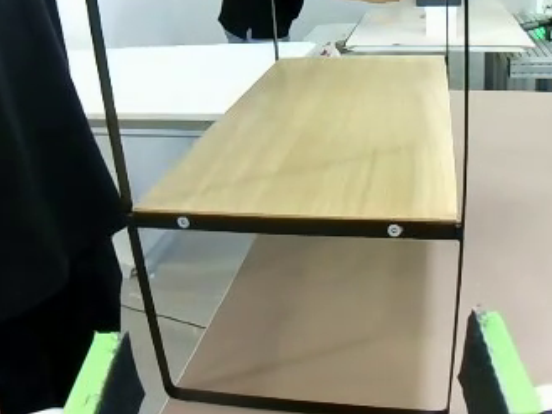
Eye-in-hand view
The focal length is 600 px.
In three-dimensional space, how far apart are the shelf near (304,136) and the point at (547,31) in cm? Write numbers in words.

One hundred ninety-nine centimetres.

I need to know which of the shelf near (304,136) and the point at (153,82) is farther from the camera.

The point at (153,82).

The point at (17,173) — depth in cm? Write numbers in words.

Fifty-six centimetres.

How far back from the lens is the point at (547,31) in cm? Write numbers in words.

Two hundred six centimetres.

